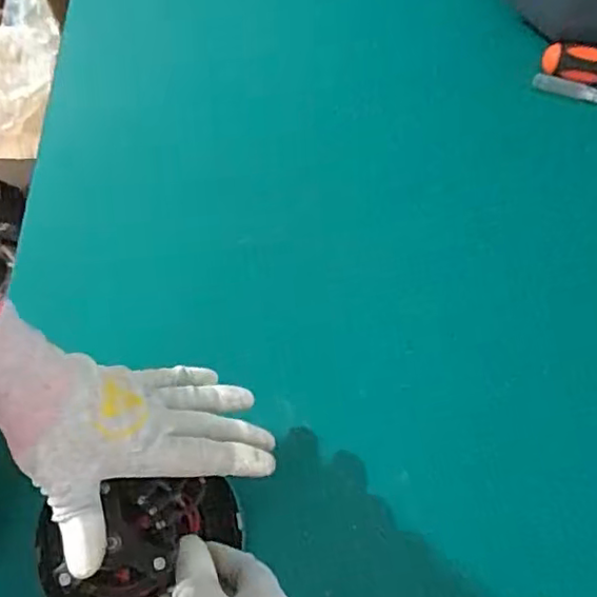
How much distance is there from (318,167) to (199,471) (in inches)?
21.29

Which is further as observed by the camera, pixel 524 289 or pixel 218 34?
pixel 218 34

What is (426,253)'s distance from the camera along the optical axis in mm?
694

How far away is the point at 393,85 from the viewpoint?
69.9cm

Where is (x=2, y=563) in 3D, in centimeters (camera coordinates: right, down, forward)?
(-20.2, 18.1, 42.4)

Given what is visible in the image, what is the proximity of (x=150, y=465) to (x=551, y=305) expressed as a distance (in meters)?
0.427

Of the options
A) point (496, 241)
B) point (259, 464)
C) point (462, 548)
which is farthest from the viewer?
point (496, 241)

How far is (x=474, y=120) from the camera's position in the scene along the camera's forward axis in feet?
2.001

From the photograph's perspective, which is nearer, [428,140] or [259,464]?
[259,464]

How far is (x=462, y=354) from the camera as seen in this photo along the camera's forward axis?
65.4 cm

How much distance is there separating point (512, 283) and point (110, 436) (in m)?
0.446

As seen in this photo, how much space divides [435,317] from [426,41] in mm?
260

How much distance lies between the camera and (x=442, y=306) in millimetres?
674

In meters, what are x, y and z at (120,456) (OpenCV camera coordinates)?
(-0.090, 0.080, 0.319)

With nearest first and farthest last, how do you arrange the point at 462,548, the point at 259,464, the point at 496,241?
the point at 259,464 < the point at 462,548 < the point at 496,241

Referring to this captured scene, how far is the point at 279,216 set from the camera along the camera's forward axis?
2.760 feet

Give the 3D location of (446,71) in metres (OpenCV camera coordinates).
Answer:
(0.133, -0.202, 0.606)

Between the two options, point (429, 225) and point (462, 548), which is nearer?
point (462, 548)

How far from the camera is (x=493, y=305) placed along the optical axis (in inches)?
25.37

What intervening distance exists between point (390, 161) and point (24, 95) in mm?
625

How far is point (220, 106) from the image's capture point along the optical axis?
32.73 inches

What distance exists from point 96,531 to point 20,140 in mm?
911

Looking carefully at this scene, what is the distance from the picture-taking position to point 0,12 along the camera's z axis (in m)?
0.998
